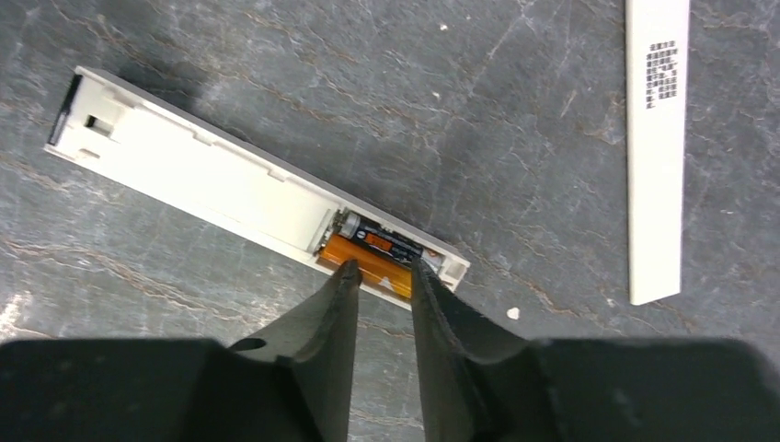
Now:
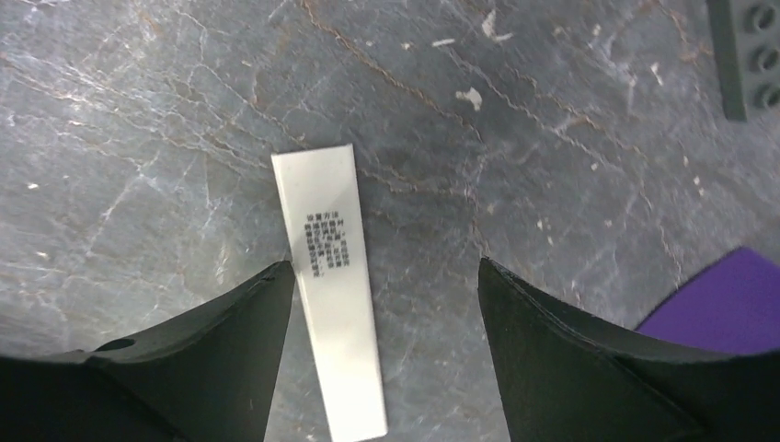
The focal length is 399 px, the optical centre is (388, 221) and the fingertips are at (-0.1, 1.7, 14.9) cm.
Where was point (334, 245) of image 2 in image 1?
[667, 75]
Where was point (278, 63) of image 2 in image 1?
out of view
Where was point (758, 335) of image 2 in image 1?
out of view
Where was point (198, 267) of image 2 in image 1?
[549, 107]
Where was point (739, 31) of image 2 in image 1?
out of view
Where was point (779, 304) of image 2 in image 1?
out of view
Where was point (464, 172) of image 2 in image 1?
[763, 6]
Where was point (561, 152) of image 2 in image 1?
out of view
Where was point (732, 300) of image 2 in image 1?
out of view
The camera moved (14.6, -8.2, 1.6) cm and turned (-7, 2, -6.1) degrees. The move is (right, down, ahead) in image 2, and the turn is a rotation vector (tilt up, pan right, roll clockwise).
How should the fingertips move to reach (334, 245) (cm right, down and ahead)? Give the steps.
Match in image 1: (667, 75)
Lens distortion: small
Corrected for the turn = (667, 75) rotated by (7, -2, 6.1) degrees = (676, 53)
Parallax in x = 676 - 334 = 342 px
Pixels from centre = 676 - 388 = 288 px
Depth = (focal length * move right - pixels from centre * move ahead) / parallax = (399 * 14.6 - 288 * 1.6) / 342 = (5825.4 - 460.8) / 342 = 5364.6 / 342 = 15.7 cm
Right of the camera = (x - centre x) * depth / focal length = (334 - 388) * 15.7 / 399 = -2.1 cm
Down from the camera = (y - centre y) * depth / focal length = (245 - 221) * 15.7 / 399 = 0.9 cm
From the fingertips = (right, down, depth) - fingertips = (-2.1, 0.9, 15.7) - (-0.1, 1.7, 14.9) = (-2.0, -0.8, 0.8) cm
Between the fingers? maybe
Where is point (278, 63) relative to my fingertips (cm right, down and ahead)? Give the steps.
Match in image 1: out of view, so can't triangulate
Estimated depth ≈ 13.2 cm
Right of the camera = (x - centre x) * depth / focal length = (278 - 388) * 13.2 / 399 = -3.6 cm
Down from the camera = (y - centre y) * depth / focal length = (63 - 221) * 13.2 / 399 = -5.2 cm
From the fingertips = (right, down, depth) - fingertips = (-3.6, -5.2, 13.2) - (-0.1, 1.7, 14.9) = (-3.5, -6.9, -1.7) cm
Between the fingers? no
